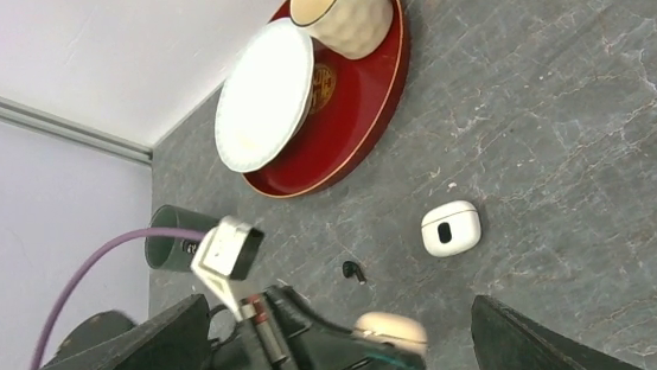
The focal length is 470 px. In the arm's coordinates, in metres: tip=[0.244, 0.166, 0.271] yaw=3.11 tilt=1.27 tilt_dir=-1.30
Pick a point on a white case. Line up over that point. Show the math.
White case: pixel (451, 228)
Spot straight below the gripper: (591, 344)
Gap right in the image ≈ -0.091 m
Gap up in the image ≈ 0.102 m
Image right, in the arm's axes = (cos(yaw), sin(yaw)) = (cos(3.11), sin(3.11)) = (-1.000, 0.032)
Image up, in the arm's axes = (-sin(yaw), cos(yaw)) = (-0.032, -1.000)
Move = gap right · image right + gap up · image up = -0.091 · (-1.000, 0.032) + 0.102 · (-0.032, -1.000) = (0.088, -0.105) m
New position = tip + move = (0.244, 0.166) + (0.088, -0.105) = (0.332, 0.061) m
Distance to move = √(0.088² + (-0.105)²) = 0.137 m
Lined up to begin with (within 0.02 m)? 0.137 ≥ 0.02, so no
